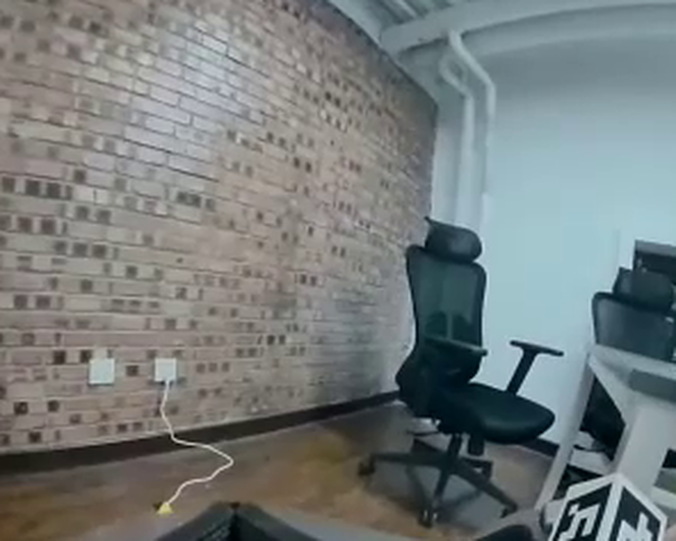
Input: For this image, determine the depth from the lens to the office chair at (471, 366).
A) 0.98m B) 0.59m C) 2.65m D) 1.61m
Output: D) 1.61m
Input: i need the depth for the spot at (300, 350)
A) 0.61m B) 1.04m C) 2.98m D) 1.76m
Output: D) 1.76m
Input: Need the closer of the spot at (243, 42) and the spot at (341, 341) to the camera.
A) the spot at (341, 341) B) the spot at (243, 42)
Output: B) the spot at (243, 42)
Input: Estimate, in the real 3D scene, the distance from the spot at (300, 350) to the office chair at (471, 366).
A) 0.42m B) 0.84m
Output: B) 0.84m
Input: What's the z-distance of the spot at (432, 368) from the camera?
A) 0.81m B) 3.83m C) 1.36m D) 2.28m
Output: C) 1.36m
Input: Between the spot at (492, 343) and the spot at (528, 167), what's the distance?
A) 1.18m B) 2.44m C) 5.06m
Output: A) 1.18m
